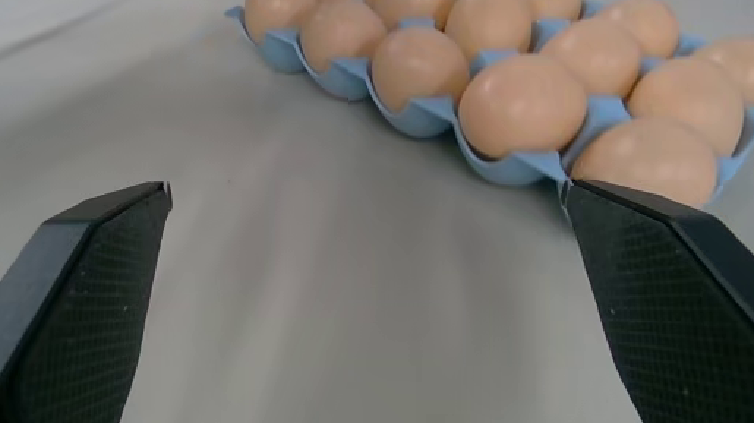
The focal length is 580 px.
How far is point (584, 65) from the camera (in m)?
0.246
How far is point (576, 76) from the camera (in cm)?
24.1
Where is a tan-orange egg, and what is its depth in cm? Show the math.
Pixel: (521, 104)
Opposite edges: (458, 115), (584, 94)
Size in pixels = sqrt((584 - 458)^2 + (115 - 94)^2) = 128 px
Physical size: about 4.9 cm
Distance from the camera = focal length * physical size / size in pixels = 580 * 4.9 / 128 = 22.2 cm
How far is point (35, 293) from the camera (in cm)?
6.3
